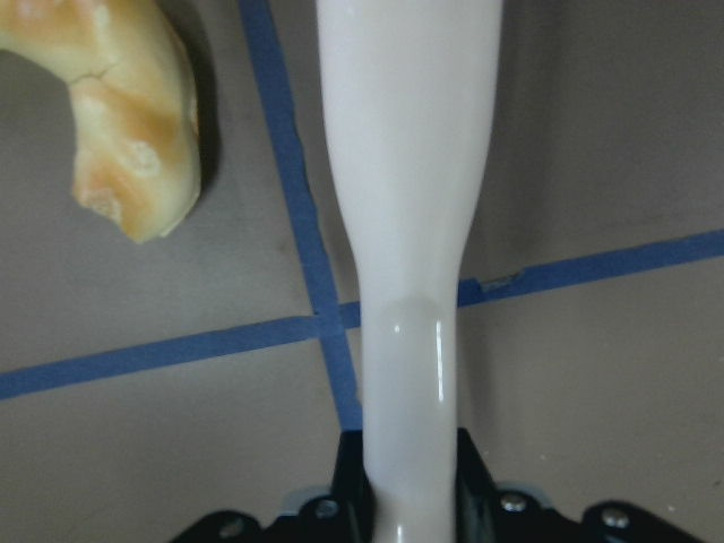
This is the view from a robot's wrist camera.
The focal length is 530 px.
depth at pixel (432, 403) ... 125 millimeters
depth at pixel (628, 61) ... 164 millimeters
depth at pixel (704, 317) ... 193 millimeters
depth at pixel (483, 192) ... 175 millimeters
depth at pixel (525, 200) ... 176 millimeters
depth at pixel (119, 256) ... 177 millimeters
